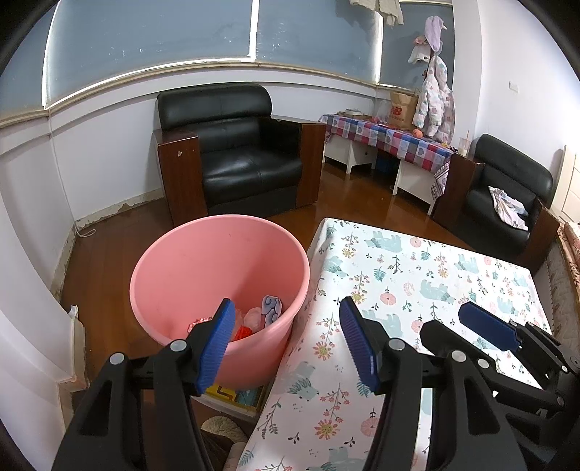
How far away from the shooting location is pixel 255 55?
124.4 centimetres

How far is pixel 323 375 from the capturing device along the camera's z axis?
0.190 m

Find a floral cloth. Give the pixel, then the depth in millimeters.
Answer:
(417, 275), 307 millimeters

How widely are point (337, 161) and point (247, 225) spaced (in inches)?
85.30

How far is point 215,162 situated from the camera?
1073 mm

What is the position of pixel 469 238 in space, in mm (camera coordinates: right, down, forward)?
(1247, -55, 1175)

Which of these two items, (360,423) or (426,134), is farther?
(426,134)

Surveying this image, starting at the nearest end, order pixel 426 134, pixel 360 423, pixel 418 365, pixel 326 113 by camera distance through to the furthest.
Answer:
pixel 418 365
pixel 360 423
pixel 426 134
pixel 326 113

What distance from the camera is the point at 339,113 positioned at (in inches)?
78.78

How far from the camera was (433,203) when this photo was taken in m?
1.424

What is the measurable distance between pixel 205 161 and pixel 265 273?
0.974 m

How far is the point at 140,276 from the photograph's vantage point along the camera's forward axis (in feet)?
0.783

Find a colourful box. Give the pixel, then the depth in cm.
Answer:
[236,397], 32.8 cm

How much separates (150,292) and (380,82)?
2921 millimetres

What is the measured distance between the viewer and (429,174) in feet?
4.479

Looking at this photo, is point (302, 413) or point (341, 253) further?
point (341, 253)

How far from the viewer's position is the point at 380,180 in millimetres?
1965

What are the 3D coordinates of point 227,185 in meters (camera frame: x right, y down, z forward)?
(-0.289, -0.286, 1.005)

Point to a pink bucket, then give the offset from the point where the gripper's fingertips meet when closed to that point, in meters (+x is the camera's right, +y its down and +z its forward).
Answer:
(203,268), offset (-0.145, 0.004, 0.231)

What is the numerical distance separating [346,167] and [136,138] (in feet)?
6.019

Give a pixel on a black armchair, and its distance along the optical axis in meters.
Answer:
(236, 156), 1.165 meters

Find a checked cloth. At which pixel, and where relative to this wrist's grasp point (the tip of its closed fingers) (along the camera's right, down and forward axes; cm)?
[392, 138], offset (80.9, -88.2, 134.4)
